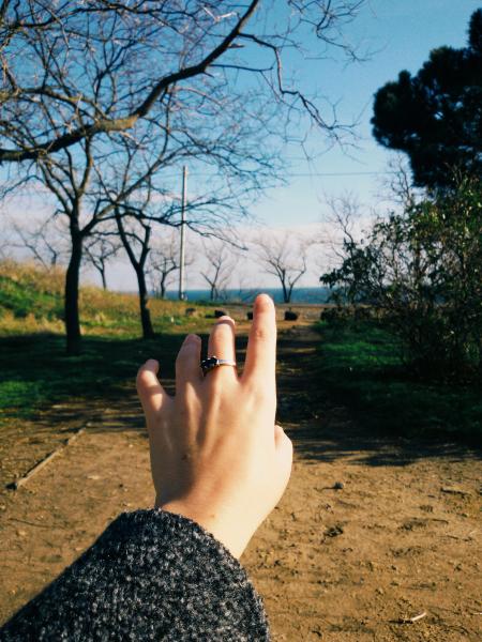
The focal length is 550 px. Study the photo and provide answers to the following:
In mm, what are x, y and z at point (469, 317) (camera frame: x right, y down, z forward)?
(3434, -56, 8281)

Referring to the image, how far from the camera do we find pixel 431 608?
322 centimetres

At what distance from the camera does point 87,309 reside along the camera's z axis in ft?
73.8

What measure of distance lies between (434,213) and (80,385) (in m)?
6.79

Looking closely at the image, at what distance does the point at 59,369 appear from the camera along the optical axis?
11.5 metres

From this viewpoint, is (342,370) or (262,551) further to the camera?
(342,370)

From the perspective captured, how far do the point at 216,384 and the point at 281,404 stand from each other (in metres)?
7.68

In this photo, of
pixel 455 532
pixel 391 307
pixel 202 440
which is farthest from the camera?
pixel 391 307

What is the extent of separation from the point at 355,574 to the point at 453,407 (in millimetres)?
4343

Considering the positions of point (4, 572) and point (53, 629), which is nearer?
point (53, 629)

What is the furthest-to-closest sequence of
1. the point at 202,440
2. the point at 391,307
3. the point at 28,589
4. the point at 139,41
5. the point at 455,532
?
the point at 391,307 > the point at 139,41 > the point at 455,532 > the point at 28,589 > the point at 202,440

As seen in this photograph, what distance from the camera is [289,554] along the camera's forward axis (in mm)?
3914

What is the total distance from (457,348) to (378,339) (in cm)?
556

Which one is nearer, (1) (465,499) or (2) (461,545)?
(2) (461,545)

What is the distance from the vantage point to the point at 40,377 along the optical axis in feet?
34.9

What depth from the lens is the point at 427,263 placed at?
868 cm

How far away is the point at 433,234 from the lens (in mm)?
8602

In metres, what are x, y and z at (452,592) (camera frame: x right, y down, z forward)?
(1.29, 1.66, 3.36)

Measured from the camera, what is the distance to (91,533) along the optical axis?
14.0 ft

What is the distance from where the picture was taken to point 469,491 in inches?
196

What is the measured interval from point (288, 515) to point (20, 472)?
114 inches

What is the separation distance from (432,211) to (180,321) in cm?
1606

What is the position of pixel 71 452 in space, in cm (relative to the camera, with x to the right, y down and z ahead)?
(-194, 150, 631)
